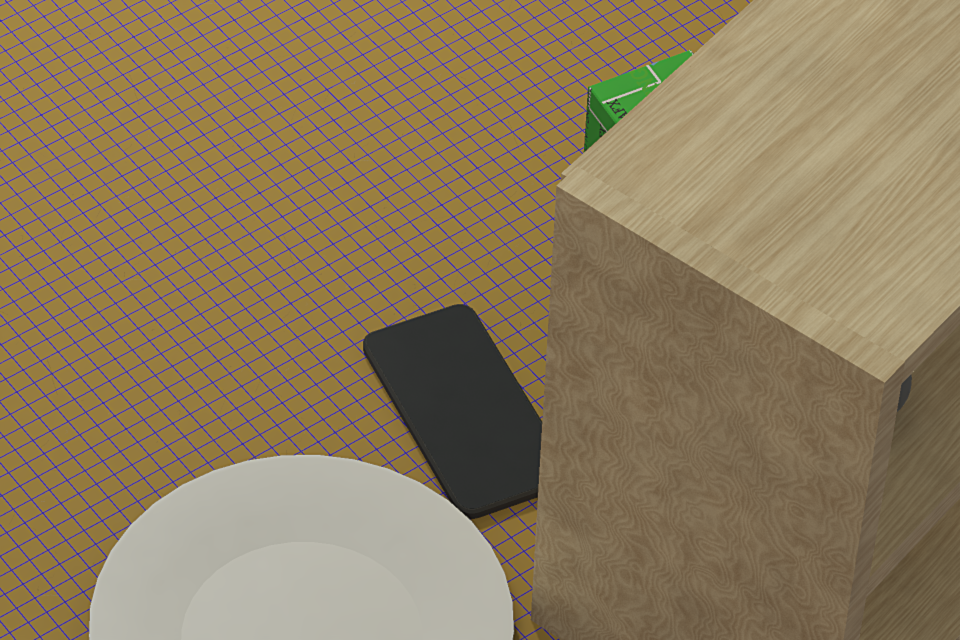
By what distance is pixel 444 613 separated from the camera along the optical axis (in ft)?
6.951

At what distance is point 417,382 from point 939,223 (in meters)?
0.453

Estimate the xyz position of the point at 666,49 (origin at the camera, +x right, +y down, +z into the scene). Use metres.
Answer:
(0.115, -0.167, 2.420)

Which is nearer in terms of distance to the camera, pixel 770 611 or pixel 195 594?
pixel 770 611

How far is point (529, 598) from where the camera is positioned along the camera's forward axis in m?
2.138

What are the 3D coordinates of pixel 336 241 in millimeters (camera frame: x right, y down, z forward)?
(-84, -46, 2307)

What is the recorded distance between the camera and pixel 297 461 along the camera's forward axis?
2.171m

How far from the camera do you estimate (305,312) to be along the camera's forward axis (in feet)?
7.448

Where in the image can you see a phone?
[461,407]

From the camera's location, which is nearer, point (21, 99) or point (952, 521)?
point (952, 521)

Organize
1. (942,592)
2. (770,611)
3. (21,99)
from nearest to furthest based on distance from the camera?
(770,611) < (942,592) < (21,99)

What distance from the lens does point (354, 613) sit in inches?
83.58

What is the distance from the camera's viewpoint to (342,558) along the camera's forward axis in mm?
2147

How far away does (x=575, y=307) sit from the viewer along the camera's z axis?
192.0 cm

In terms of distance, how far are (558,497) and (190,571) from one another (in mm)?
227

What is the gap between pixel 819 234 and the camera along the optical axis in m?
1.853

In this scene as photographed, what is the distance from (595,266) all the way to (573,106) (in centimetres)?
50.8

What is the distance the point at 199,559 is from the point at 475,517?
0.509ft
